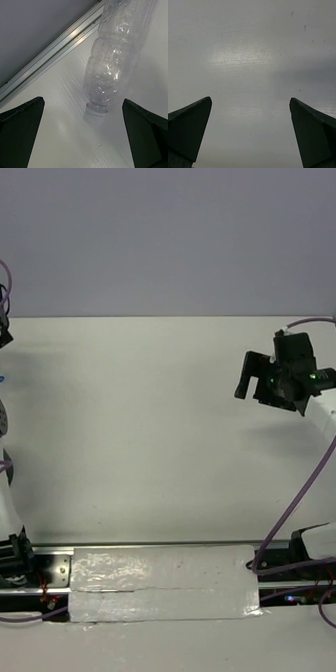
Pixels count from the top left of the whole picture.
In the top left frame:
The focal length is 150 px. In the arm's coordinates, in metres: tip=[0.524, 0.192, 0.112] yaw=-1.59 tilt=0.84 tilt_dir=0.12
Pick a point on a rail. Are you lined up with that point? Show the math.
Rail: at (55, 49)
Going straight down, the gripper lands at: (88, 95)
Error right in the image ≈ -0.071 m
Error up in the image ≈ 0.072 m
Image right, in the arm's axes = (cos(yaw), sin(yaw)) = (cos(-1.59), sin(-1.59)) = (-0.019, -1.000)
Image up, in the arm's axes = (-sin(yaw), cos(yaw)) = (1.000, -0.019)
Move = error right × image right + error up × image up = -0.071 × (-0.019, -1.000) + 0.072 × (1.000, -0.019) = (0.073, 0.070) m
Goal = tip + move = (0.524, 0.192) + (0.073, 0.070) = (0.597, 0.262) m
Distance to move = √(0.073² + 0.070²) = 0.101 m
Lined up (within 0.02 m)? 0.101 ≥ 0.02, so no
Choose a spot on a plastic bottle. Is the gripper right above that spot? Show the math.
Plastic bottle: at (118, 56)
Going straight down, the gripper lands at: (88, 95)
Error right in the image ≈ 0.037 m
Error up in the image ≈ 0.049 m
Image right, in the arm's axes = (cos(yaw), sin(yaw)) = (cos(-1.59), sin(-1.59)) = (-0.019, -1.000)
Image up, in the arm's axes = (-sin(yaw), cos(yaw)) = (1.000, -0.019)
Move = error right × image right + error up × image up = 0.037 × (-0.019, -1.000) + 0.049 × (1.000, -0.019) = (0.048, -0.038) m
Goal = tip + move = (0.524, 0.192) + (0.048, -0.038) = (0.572, 0.154) m
Distance to move = √(0.048² + (-0.038)²) = 0.061 m
Lined up (within 0.02 m)? 0.061 ≥ 0.02, so no
